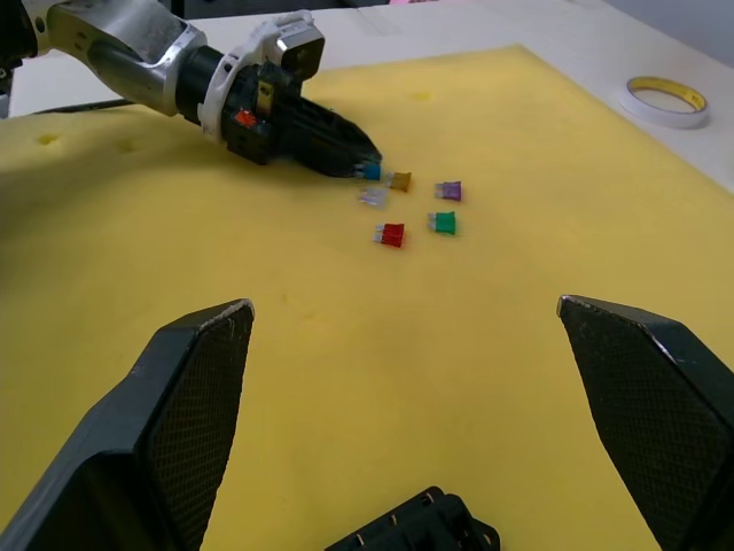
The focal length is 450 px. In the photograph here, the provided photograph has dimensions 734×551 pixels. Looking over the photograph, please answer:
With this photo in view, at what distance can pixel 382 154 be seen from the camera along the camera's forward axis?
352 millimetres

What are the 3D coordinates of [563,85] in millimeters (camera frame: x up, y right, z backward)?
(194, 205, -467)

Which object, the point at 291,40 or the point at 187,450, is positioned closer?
the point at 187,450

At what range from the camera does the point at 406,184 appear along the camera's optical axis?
1.065 ft

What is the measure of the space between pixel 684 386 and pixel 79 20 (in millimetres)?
354

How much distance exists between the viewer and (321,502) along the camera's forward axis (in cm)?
17.8

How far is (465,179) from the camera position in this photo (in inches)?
13.20

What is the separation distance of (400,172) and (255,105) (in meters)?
0.113

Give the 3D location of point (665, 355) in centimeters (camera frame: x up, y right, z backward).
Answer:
(-1.3, 4.6, -6.8)

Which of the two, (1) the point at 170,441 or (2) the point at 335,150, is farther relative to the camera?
(2) the point at 335,150

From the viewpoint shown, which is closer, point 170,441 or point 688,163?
point 170,441

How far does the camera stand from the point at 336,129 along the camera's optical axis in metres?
0.319

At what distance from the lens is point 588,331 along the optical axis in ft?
0.305

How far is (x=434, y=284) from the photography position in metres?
0.263

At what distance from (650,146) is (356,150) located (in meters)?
0.275

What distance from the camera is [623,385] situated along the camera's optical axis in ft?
0.258

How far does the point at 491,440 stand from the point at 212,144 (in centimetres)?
28.8

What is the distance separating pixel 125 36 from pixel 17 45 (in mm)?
63

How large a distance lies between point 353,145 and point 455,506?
0.241 m

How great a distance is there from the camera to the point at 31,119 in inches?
13.78

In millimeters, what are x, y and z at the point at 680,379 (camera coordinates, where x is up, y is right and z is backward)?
(-16, 45, -64)

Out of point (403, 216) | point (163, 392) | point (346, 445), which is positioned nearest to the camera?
point (163, 392)

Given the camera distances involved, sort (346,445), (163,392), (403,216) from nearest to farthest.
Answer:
(163,392) < (346,445) < (403,216)
